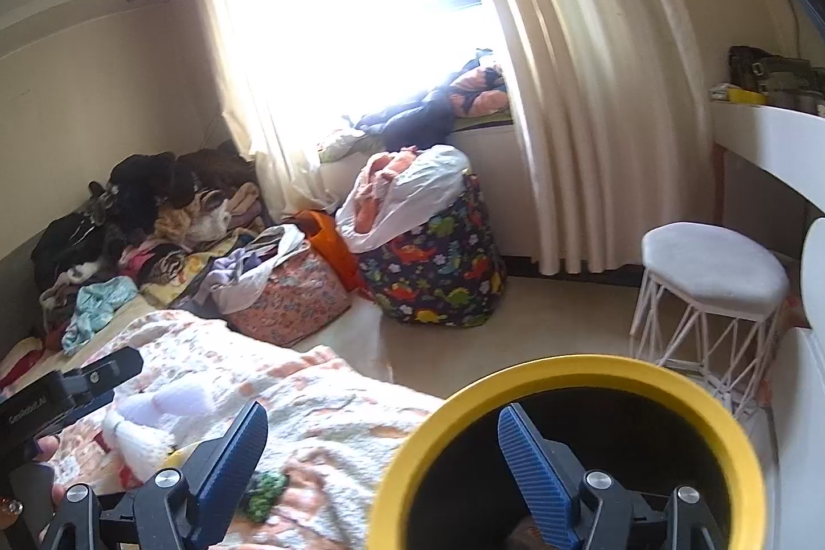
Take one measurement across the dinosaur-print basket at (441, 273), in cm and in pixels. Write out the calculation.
Real size ~ 48.2 cm
Edges: (386, 314), (493, 235)
Size in pixels = sqrt((493 - 386)**2 + (314 - 235)**2) = 133 px
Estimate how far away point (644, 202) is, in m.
0.830
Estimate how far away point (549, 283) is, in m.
1.260
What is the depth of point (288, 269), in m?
1.369
